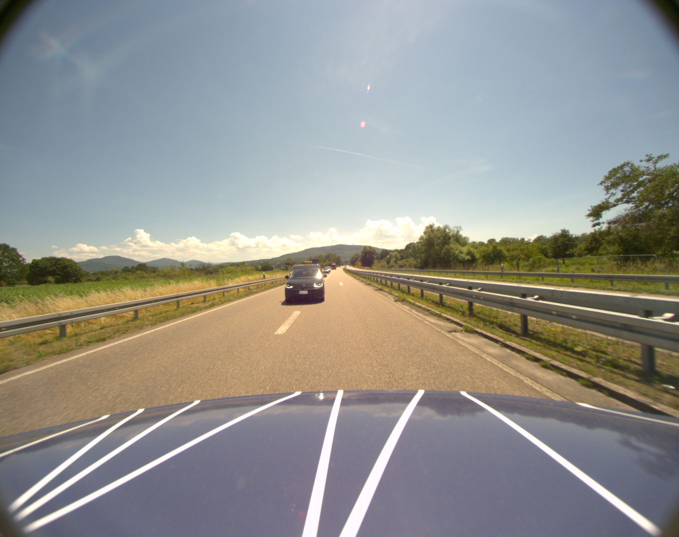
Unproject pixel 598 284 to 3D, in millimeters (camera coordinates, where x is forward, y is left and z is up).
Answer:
(13813, -14930, -792)

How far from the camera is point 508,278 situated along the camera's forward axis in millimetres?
21720

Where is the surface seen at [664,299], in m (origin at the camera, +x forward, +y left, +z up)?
(9.60, -13.01, -1.13)

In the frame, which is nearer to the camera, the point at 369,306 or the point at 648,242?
the point at 369,306

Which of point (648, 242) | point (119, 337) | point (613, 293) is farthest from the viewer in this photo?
point (648, 242)

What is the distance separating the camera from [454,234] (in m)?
53.0

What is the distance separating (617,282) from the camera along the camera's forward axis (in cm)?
1182

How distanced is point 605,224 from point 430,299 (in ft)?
109

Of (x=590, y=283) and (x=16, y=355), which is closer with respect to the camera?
(x=16, y=355)

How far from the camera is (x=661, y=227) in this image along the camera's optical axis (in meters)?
23.3

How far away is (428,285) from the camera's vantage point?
11000 mm

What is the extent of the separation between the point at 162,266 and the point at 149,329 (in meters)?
56.5

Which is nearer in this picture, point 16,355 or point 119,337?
point 16,355

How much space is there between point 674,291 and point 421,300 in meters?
10.8

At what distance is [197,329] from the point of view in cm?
695

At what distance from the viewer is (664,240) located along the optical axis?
22.1 metres

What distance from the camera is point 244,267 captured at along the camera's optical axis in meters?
77.8

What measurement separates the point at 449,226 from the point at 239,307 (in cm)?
5299

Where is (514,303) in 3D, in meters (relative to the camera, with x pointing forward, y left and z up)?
(5.69, -4.13, -0.76)

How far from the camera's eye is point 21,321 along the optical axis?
21.0ft

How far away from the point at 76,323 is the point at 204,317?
337cm

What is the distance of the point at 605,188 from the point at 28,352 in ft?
156

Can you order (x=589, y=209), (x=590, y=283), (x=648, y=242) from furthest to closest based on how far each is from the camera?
(x=589, y=209), (x=648, y=242), (x=590, y=283)
